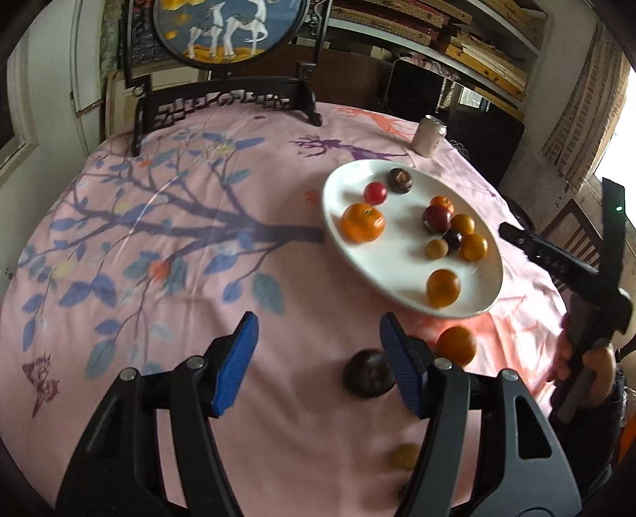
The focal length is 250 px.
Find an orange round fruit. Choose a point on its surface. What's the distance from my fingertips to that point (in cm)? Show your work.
Where the fingertips would meet: pixel (317, 316), depth ≈ 13.1 cm
Orange round fruit: pixel (361, 221), depth ≈ 23.9 cm
Ahead = object depth - fingertip depth = 23.9 - 13.1 = 10.8 cm
Right of the fingertips ≈ 4.3 cm
Down from the fingertips ≈ -6.5 cm
Total distance = √(ahead² + right² + down²) = √(10.8² + 4.3² + (-6.5)²) = 13.3 cm
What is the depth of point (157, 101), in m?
0.32
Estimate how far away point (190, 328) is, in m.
0.17
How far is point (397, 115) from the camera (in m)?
1.03
